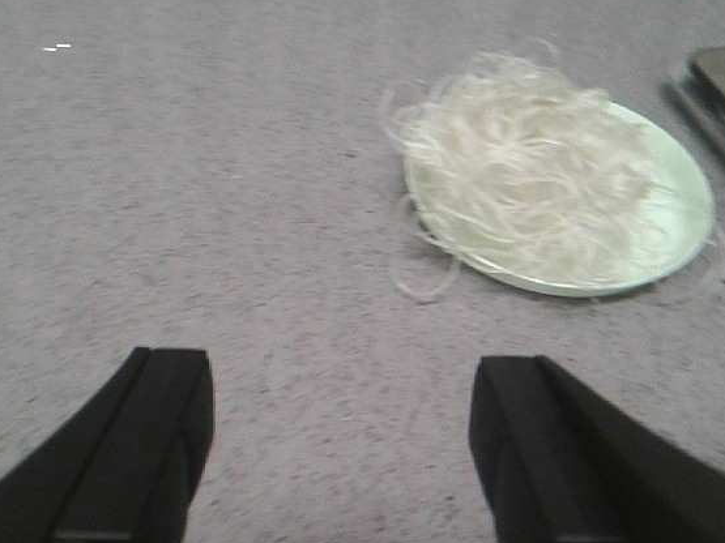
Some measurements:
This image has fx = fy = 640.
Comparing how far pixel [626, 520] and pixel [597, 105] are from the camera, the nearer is pixel [626, 520].
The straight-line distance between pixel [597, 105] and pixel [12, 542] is 14.2 inches.
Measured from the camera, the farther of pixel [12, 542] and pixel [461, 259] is pixel [461, 259].
